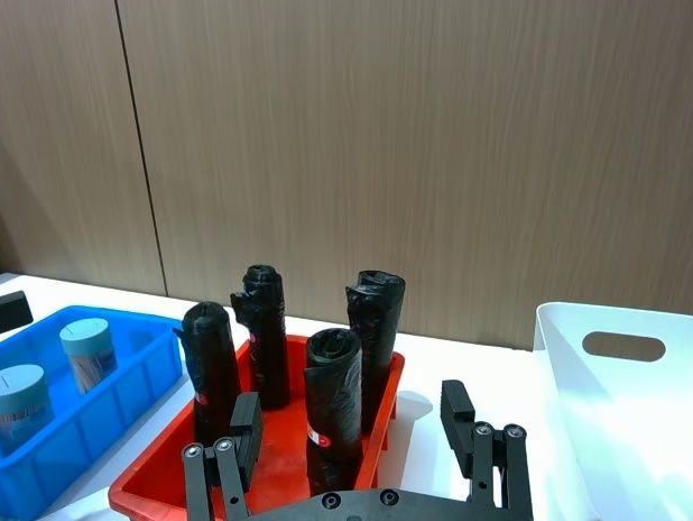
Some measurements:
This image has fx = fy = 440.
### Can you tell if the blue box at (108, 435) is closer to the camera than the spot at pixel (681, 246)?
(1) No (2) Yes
2

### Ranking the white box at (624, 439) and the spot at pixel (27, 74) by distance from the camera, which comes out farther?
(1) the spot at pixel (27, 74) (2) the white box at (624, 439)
1

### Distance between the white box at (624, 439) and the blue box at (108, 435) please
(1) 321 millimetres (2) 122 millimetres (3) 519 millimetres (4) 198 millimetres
3

